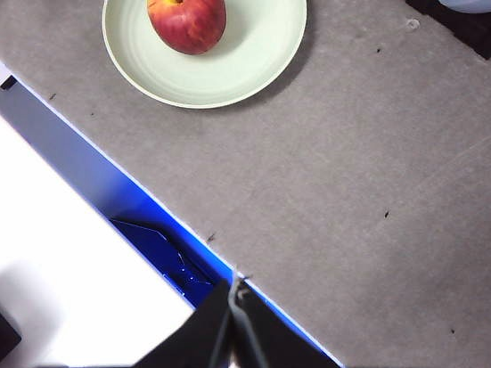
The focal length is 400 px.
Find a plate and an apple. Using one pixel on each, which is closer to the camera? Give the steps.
Plate: pixel (259, 42), depth ~ 40.2 cm
Apple: pixel (190, 26), depth ~ 35.0 cm
Depths: 35.0 < 40.2
Closer to the camera: apple
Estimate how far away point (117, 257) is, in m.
0.374
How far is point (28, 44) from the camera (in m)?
0.421
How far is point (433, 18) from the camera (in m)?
0.403
